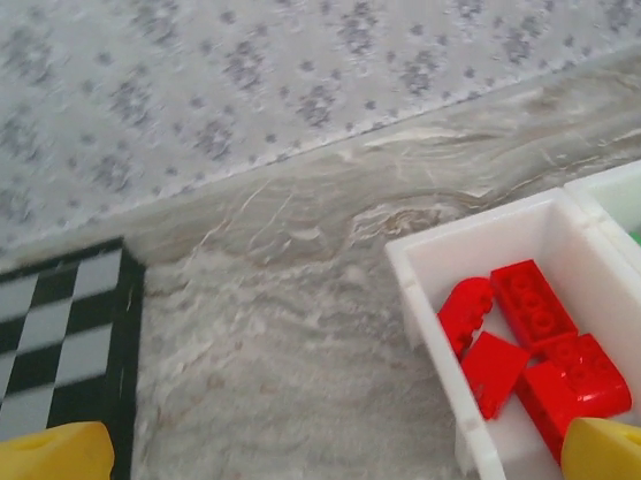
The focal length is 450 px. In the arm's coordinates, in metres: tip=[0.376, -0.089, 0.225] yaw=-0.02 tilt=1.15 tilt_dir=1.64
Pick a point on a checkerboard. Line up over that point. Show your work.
Checkerboard: pixel (35, 347)
Where the gripper would land: below the picture
Offset right in the picture: about -0.269 m
Offset up in the picture: about 0.149 m
Picture right, in the arm's axes = (cos(yaw), sin(yaw)) = (cos(-0.02), sin(-0.02)) = (1.000, -0.020)
Picture up, in the arm's axes = (-sin(yaw), cos(yaw)) = (0.020, 1.000)
Move = offset right * picture right + offset up * picture up = -0.269 * (1.000, -0.020) + 0.149 * (0.020, 1.000) = (-0.266, 0.154) m
Goal = tip + move = (0.376, -0.089) + (-0.266, 0.154) = (0.110, 0.065) m
Distance to move = sqrt((-0.266)^2 + 0.154^2) = 0.307 m
Lined up to begin with (within 0.02 m)? 0.307 >= 0.02, so no
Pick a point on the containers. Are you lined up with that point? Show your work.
Containers: pixel (472, 222)
Where the gripper would land: below the picture
Offset right in the picture: about 0.066 m
Offset up in the picture: about 0.177 m
Picture right, in the arm's axes = (cos(yaw), sin(yaw)) = (cos(-0.02), sin(-0.02)) = (1.000, -0.020)
Picture up, in the arm's axes = (-sin(yaw), cos(yaw)) = (0.020, 1.000)
Move = offset right * picture right + offset up * picture up = 0.066 * (1.000, -0.020) + 0.177 * (0.020, 1.000) = (0.070, 0.176) m
Goal = tip + move = (0.376, -0.089) + (0.070, 0.176) = (0.446, 0.087) m
Distance to move = sqrt(0.070^2 + 0.176^2) = 0.189 m
Lined up (within 0.02 m)? 0.189 >= 0.02, so no
